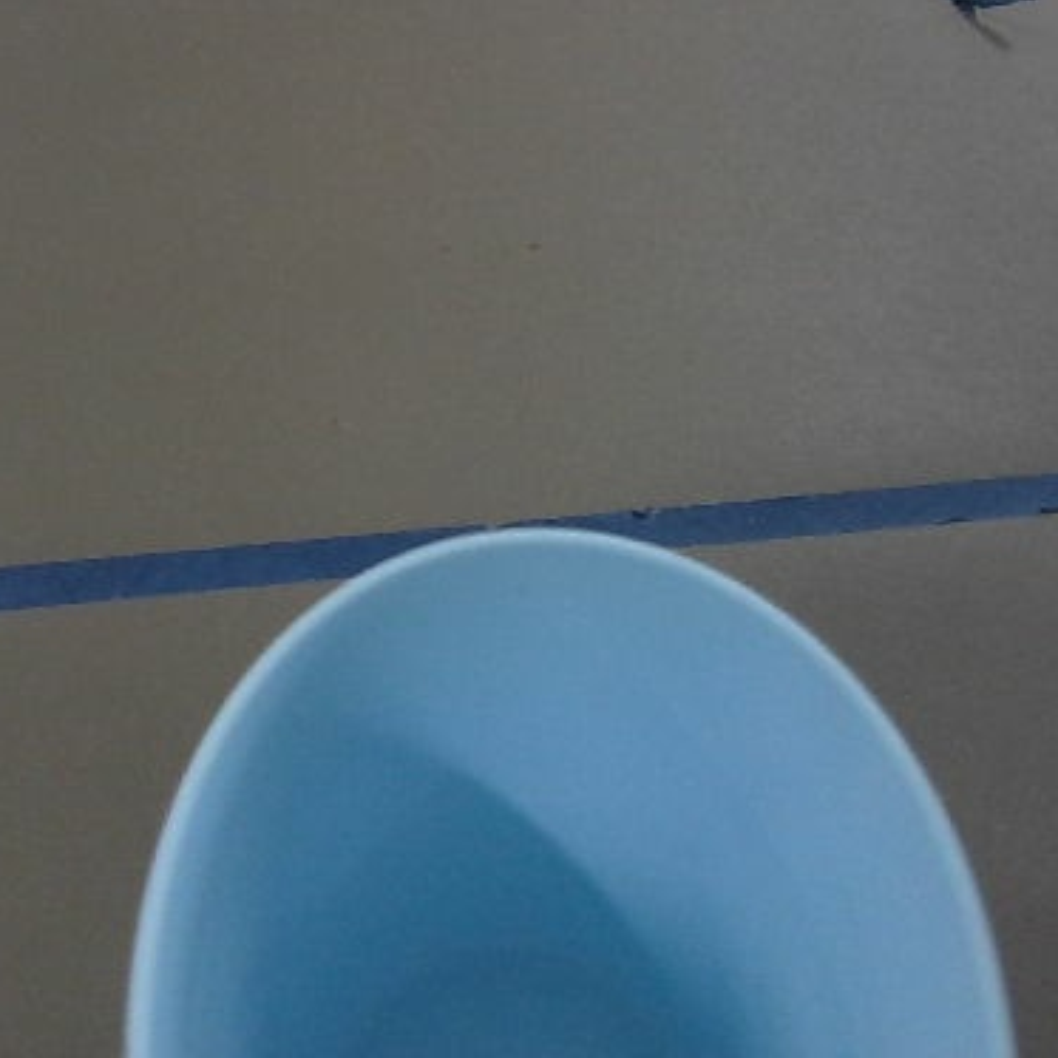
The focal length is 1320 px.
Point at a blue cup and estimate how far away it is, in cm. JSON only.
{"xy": [546, 795], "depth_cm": 17.9}
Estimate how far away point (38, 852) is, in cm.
22.5
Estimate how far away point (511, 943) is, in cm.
19.5
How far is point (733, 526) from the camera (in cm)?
27.2
